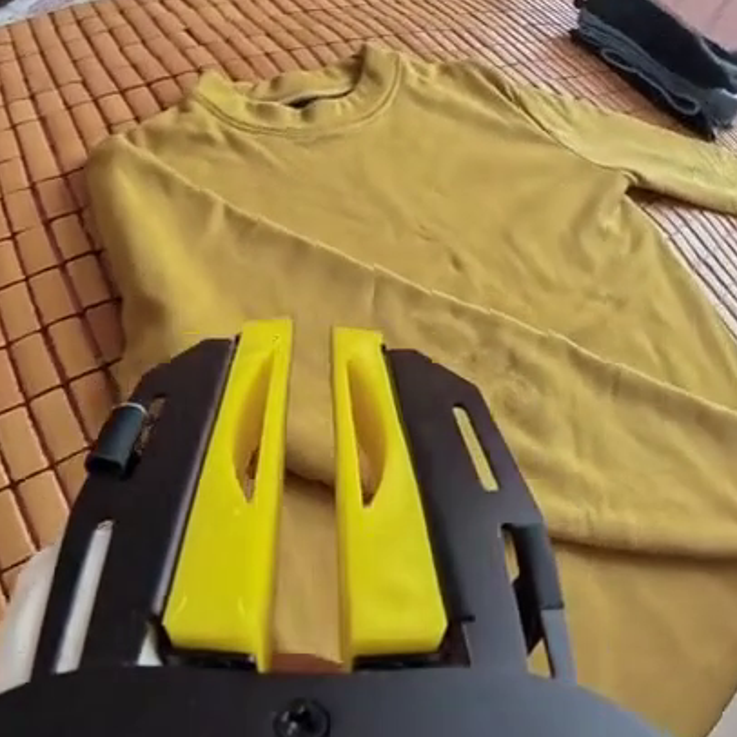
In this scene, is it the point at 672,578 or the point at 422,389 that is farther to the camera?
the point at 672,578

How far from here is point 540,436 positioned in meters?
0.256

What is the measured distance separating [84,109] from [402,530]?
1.206ft

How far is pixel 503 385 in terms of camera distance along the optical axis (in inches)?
10.75

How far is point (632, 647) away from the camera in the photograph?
0.714 feet

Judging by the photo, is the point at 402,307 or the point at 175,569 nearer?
the point at 175,569

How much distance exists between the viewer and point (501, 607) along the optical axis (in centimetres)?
6.7

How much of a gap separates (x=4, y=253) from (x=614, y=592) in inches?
14.74

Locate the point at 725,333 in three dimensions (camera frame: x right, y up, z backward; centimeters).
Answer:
(27.5, 2.2, -34.1)

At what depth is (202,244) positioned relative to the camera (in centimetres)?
26.4

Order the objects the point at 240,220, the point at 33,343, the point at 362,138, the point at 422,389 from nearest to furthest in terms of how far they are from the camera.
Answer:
the point at 422,389 → the point at 33,343 → the point at 240,220 → the point at 362,138

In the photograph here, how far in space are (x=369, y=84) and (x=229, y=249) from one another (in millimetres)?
204

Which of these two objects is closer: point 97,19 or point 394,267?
point 394,267

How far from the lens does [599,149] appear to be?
41.2 cm

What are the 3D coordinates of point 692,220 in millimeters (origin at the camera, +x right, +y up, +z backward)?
(310, 133, -419)

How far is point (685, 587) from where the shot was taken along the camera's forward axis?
0.806ft

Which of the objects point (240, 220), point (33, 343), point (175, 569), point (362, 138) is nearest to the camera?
point (175, 569)

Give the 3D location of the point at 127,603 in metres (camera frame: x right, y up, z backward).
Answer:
(-0.032, -0.033, -0.061)

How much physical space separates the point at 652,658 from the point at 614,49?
632 mm

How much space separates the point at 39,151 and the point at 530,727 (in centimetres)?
37.2

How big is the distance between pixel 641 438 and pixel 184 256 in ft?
0.897

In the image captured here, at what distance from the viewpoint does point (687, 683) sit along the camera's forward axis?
21.5cm

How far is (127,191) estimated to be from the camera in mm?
246
